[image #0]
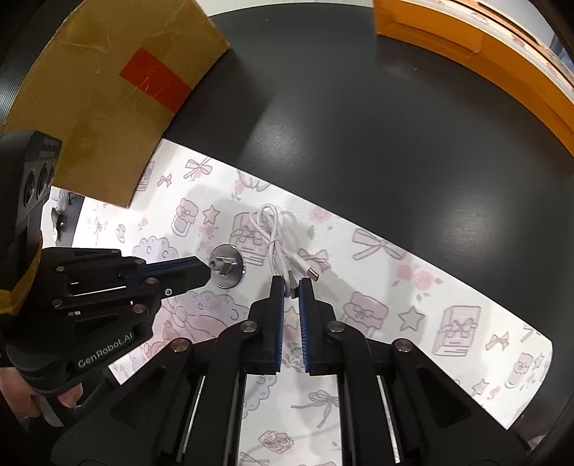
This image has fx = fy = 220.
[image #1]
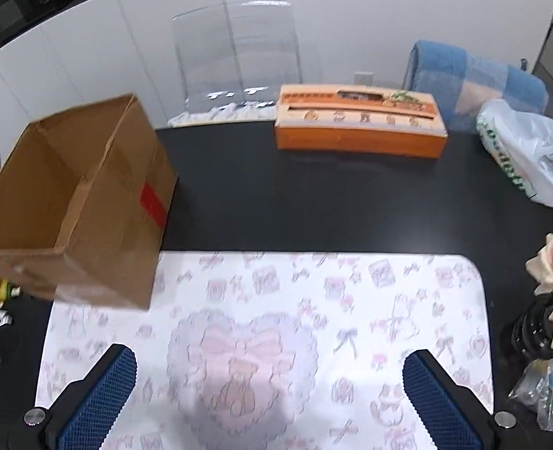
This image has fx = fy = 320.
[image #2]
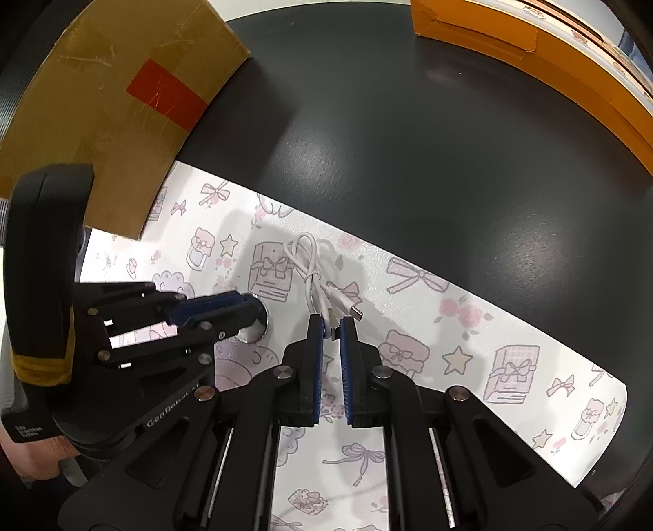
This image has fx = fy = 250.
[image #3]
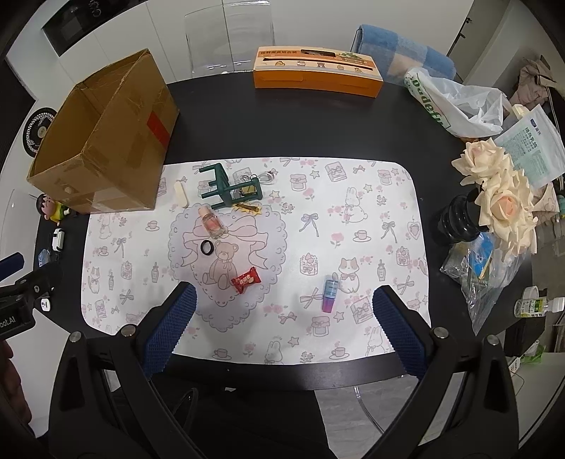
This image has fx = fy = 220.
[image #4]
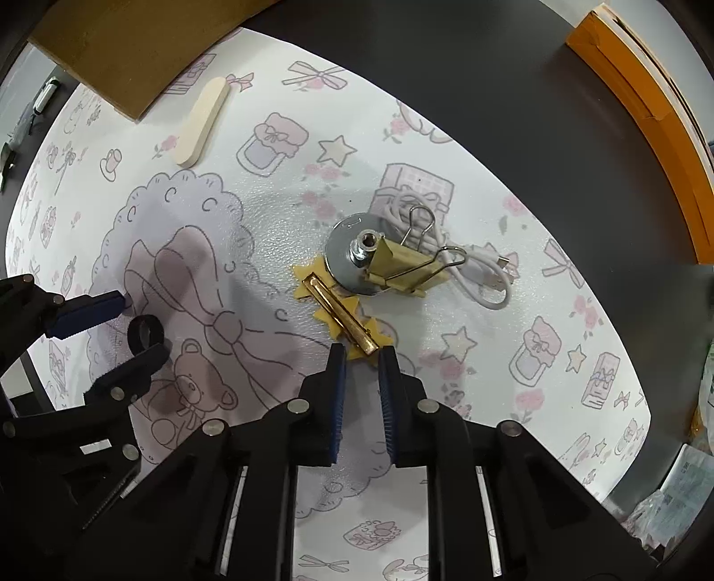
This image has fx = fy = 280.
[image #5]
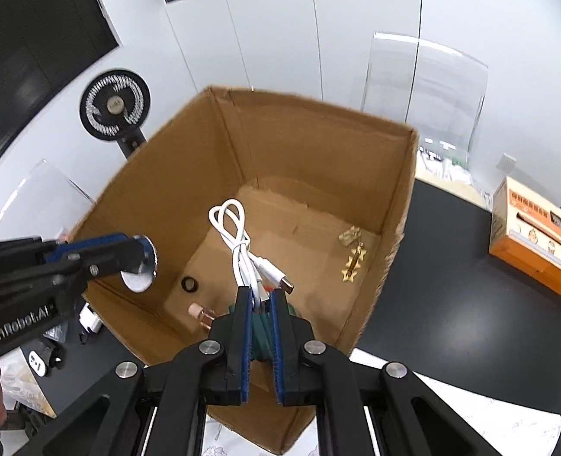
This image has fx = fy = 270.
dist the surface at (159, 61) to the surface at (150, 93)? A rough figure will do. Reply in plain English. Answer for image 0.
About 4 cm.
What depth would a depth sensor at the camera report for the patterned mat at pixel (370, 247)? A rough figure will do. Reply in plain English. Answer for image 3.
It's about 38 cm away.
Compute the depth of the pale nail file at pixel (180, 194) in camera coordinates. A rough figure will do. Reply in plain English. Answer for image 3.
Maybe 40 cm.
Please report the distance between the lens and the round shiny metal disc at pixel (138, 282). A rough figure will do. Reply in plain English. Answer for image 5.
16 cm or so.
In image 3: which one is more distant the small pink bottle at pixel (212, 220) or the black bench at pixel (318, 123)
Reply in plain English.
Looks like the black bench.
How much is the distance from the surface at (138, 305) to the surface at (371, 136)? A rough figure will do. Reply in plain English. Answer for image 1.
That's roughly 52 cm.
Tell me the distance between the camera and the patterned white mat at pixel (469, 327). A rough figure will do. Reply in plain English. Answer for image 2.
I'd say 13 cm.
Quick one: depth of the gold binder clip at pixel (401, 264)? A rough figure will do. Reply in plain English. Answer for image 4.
The camera is 11 cm from the gold binder clip at pixel (401, 264).
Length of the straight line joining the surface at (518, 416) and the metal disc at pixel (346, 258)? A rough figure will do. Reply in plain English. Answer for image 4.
Roughly 14 cm.
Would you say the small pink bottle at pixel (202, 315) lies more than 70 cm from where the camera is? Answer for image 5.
nope
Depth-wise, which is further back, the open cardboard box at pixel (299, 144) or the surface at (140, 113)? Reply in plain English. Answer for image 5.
The farther one is the surface at (140, 113).
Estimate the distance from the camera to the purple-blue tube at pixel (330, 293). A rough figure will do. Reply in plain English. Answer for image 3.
The camera is 35 cm from the purple-blue tube at pixel (330, 293).
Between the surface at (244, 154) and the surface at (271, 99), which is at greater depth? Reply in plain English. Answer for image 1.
The surface at (271, 99), by depth.
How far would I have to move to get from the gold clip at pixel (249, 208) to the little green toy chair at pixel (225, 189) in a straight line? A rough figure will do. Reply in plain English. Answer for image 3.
roughly 7 cm
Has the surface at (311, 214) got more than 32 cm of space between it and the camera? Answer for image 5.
yep
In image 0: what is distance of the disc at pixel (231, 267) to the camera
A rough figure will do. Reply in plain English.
Estimated at 18 cm.
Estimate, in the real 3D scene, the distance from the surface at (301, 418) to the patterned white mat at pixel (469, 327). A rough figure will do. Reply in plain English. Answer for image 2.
About 12 cm apart.
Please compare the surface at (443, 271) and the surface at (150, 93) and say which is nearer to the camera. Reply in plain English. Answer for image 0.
The closer one is the surface at (443, 271).
